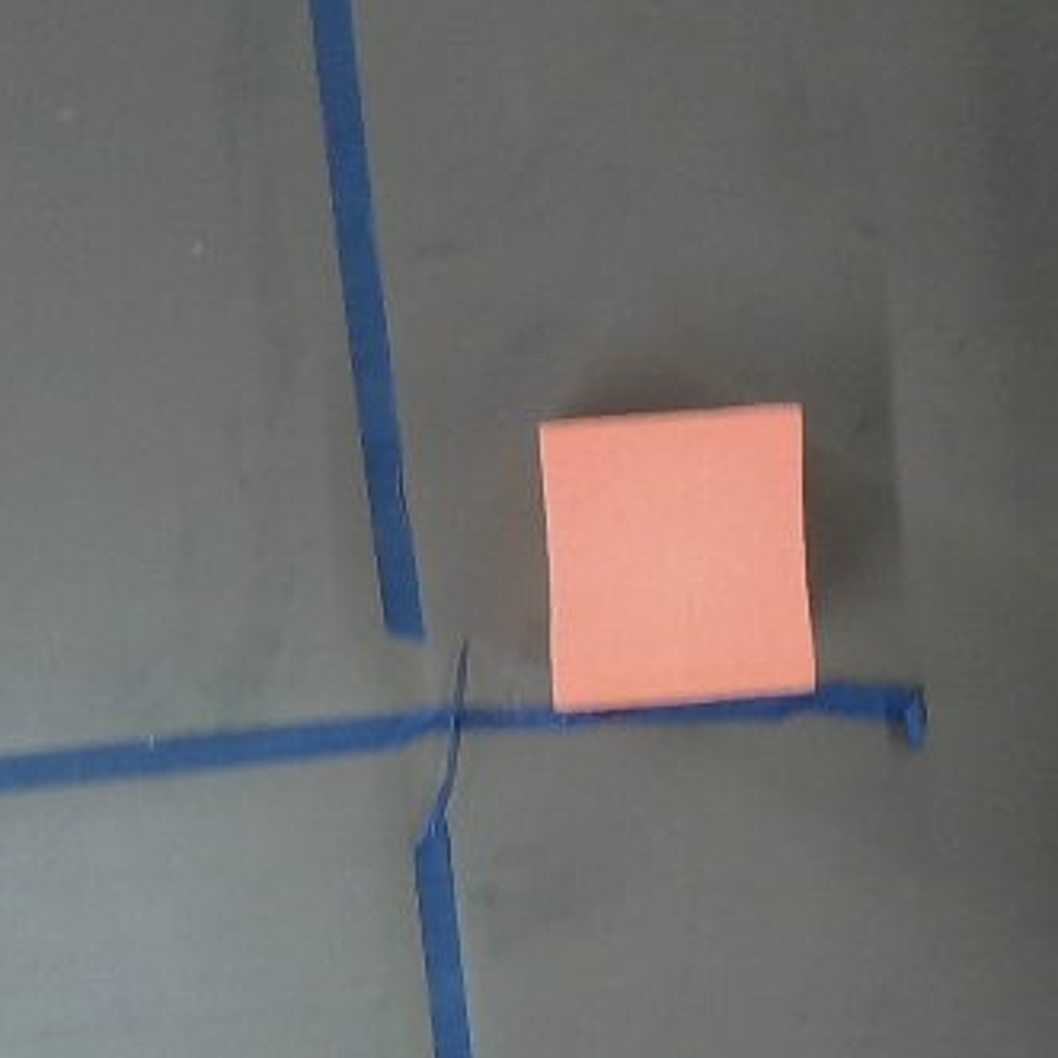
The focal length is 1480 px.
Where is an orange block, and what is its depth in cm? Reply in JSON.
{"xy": [676, 516], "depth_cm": 32.8}
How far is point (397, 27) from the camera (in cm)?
36.7
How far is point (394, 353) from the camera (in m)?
0.38
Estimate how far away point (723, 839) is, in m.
0.40
